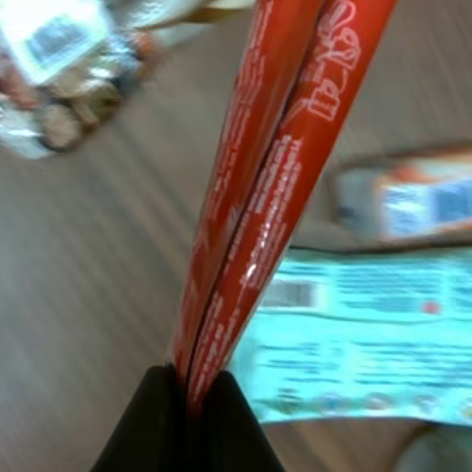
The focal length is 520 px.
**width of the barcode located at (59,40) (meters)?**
About 0.015 m.

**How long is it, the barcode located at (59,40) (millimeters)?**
It's 23 mm long.

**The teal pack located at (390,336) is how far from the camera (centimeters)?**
Estimated at 21.3 cm.

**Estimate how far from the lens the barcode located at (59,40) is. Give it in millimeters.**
Estimated at 203 mm.

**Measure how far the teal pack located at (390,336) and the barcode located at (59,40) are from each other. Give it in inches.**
My estimate is 7.1 in.

